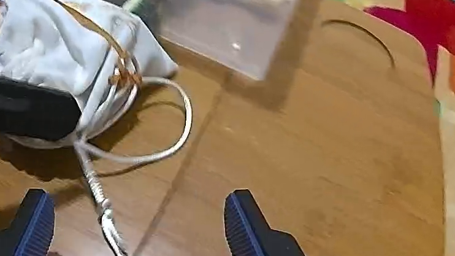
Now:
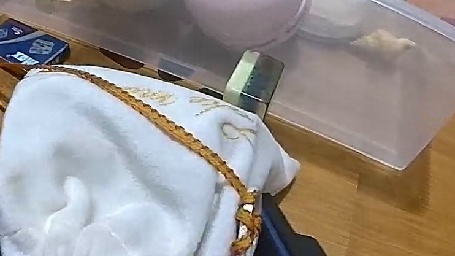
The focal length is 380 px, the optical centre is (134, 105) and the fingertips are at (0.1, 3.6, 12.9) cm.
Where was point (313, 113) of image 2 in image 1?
[197, 41]
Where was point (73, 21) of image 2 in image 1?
out of view
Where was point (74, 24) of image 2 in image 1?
out of view
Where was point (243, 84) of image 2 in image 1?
[134, 6]
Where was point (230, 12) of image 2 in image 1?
out of view
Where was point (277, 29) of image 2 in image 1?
out of view
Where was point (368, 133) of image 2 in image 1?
[240, 56]
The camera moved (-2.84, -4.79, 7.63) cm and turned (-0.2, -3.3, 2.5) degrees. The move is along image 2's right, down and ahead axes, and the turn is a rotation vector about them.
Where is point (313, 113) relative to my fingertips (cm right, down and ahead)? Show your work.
Same point in image 1: (197, 41)
Lens distortion: too large to triangulate
Estimated depth ~ 14.5 cm
Right of the camera ~ 7.4 cm
Down from the camera ~ 0.4 cm
Offset = (right, down, depth) - fingertips = (7.4, 0.4, 14.5) - (0.1, 3.6, 12.9) = (7.3, -3.2, 1.6) cm
Between the fingers? no
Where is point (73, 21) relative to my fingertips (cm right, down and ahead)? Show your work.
Same point in image 1: out of view, so can't triangulate
Estimated depth ~ 18.2 cm
Right of the camera = (x - centre x) * depth / focal length = (73 - 134) * 18.2 / 380 = -2.9 cm
Down from the camera = (y - centre y) * depth / focal length = (21 - 105) * 18.2 / 380 = -4.0 cm
Offset = (right, down, depth) - fingertips = (-2.9, -4.0, 18.2) - (0.1, 3.6, 12.9) = (-3.0, -7.6, 5.3) cm
Between the fingers? no
